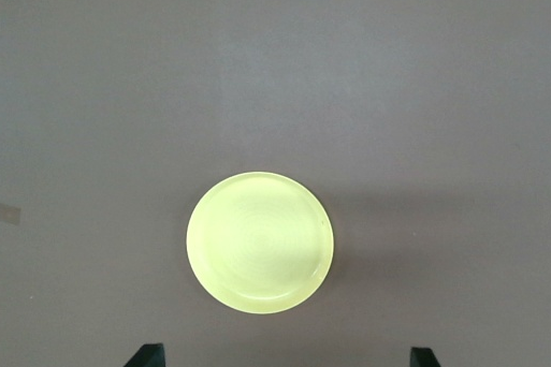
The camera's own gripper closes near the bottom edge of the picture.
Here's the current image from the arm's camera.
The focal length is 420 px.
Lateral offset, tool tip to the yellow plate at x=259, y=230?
Left 6.2 cm
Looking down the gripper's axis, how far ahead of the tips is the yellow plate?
37.4 cm
